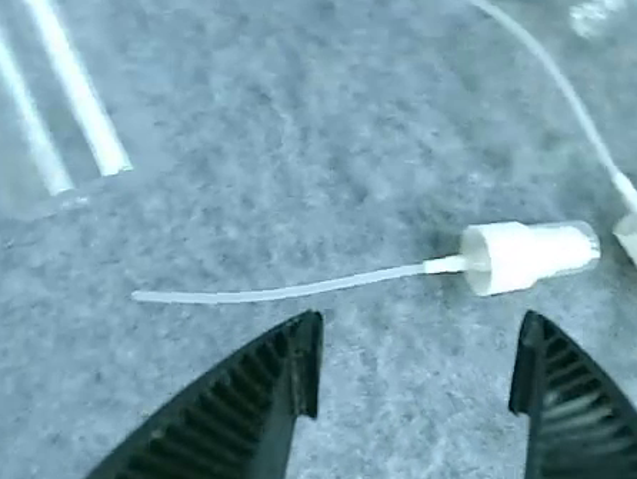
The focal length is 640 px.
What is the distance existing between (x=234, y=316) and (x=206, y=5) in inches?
3.80

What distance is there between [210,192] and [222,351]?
4.8 cm

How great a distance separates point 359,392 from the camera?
206 mm

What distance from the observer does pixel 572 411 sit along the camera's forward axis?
0.315 ft

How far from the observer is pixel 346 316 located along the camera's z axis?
0.21 m

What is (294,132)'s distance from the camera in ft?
0.67

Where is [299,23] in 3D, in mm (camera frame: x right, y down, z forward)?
(-6, -69, 205)

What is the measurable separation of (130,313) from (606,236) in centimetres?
15.9

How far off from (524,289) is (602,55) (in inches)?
3.47

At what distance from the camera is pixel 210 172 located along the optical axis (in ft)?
0.66

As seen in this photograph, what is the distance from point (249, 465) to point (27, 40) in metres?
0.15

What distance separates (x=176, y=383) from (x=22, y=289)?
0.168 feet

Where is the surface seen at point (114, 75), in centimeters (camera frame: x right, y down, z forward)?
(-6.1, -4.9, 19.6)

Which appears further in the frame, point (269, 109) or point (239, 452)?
point (269, 109)

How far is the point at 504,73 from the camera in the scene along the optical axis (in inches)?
8.44

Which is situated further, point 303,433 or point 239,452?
point 303,433

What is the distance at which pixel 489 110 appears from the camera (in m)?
0.21

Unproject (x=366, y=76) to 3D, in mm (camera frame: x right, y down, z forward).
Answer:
(16, -53, 208)

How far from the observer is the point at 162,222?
0.650 feet

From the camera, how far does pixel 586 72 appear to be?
219 mm

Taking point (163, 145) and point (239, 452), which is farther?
point (163, 145)
